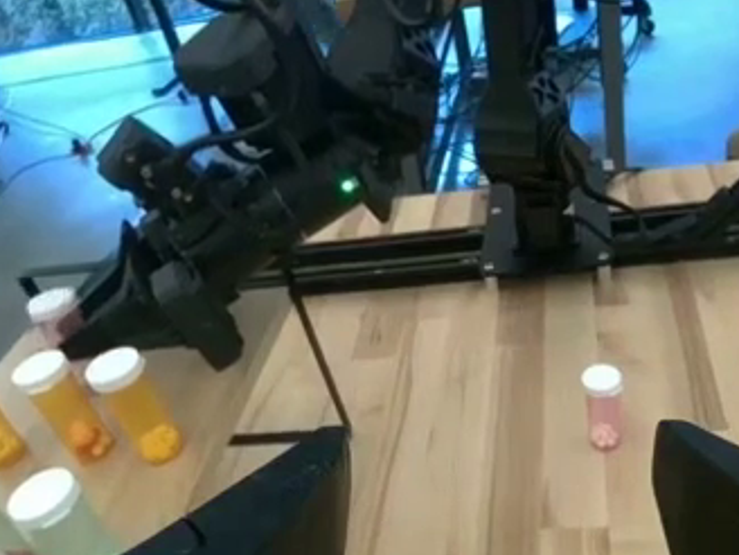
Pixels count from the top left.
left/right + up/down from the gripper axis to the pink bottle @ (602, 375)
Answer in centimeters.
10.4 cm right, 14.5 cm down.
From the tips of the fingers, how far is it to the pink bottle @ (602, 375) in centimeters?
About 40.6 cm.
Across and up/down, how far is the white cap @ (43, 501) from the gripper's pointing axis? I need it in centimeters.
16.6 cm left, 10.8 cm down.
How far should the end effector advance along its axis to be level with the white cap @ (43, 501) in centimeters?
About 15.1 cm.
